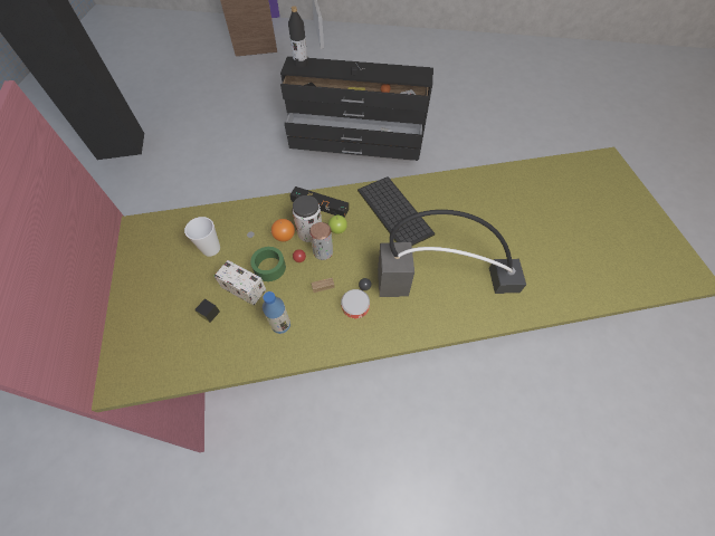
Looking through the camera, the point at (508, 265) is about 1.15m away.
As far as I can tell, the keyboard at pixel (394, 210) is 1.34m from the camera.
For the point at (400, 509) versus the box at pixel (324, 201), closer to the camera is the box at pixel (324, 201).
From where the picture was taken, the point at (261, 290) is about 1.18m away.
Looking at the point at (315, 285) and the point at (322, 191), the one further back is the point at (322, 191).
Measured from the camera, the point at (366, 419) is 1.83m away.
Measured from the camera, the point at (8, 19) is 1.94m away.
